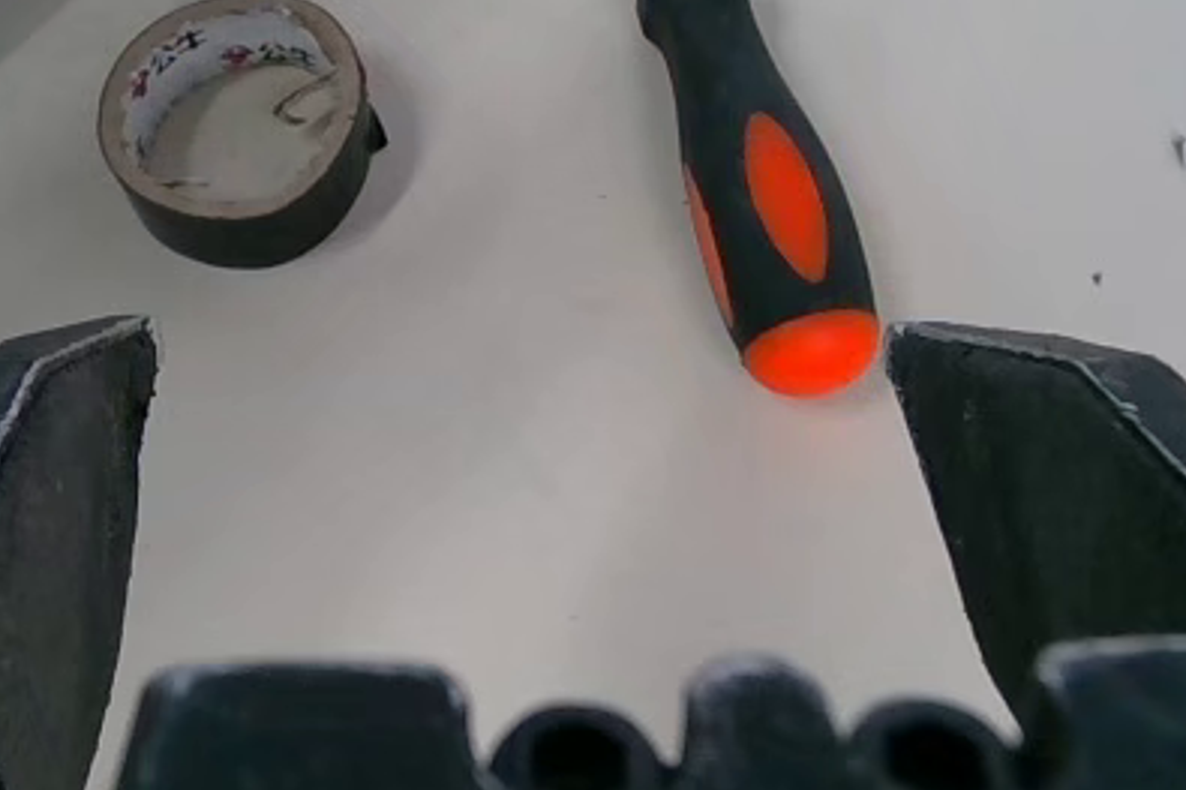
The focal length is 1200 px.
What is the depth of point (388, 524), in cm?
20.7
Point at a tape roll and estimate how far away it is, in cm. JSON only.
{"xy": [241, 124], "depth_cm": 23.4}
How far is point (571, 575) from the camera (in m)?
0.201
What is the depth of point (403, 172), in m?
0.232
